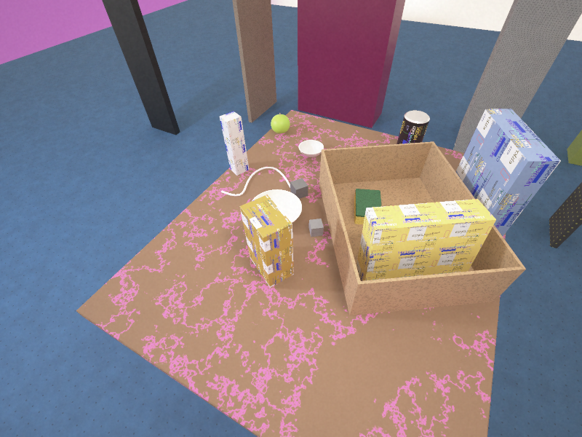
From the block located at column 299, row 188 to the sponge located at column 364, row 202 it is 0.175 metres.
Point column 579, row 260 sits 1.552 metres from the camera.
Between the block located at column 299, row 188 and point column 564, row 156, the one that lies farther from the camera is point column 564, row 156.
